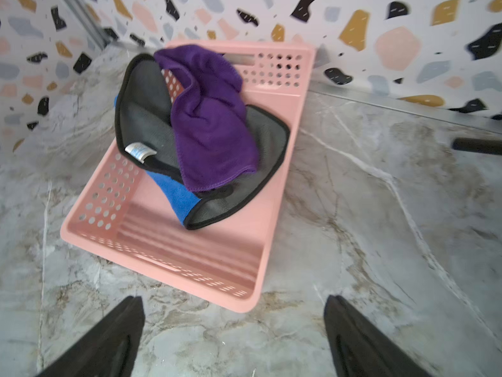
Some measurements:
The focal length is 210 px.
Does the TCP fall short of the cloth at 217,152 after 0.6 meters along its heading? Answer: nope
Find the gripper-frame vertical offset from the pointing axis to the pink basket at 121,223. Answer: It's 12.0 centimeters down.
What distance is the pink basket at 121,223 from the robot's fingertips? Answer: About 31.3 centimeters straight-line.
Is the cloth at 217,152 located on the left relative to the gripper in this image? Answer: yep
